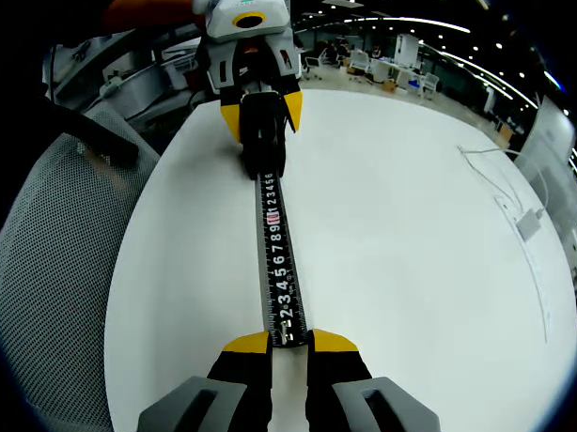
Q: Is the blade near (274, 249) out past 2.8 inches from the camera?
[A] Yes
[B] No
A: A
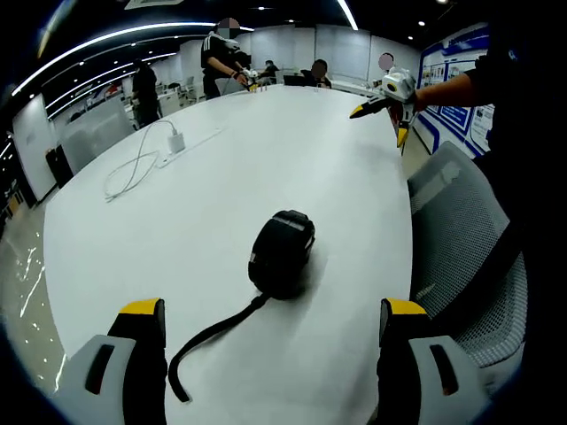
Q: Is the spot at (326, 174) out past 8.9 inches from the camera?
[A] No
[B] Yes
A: B
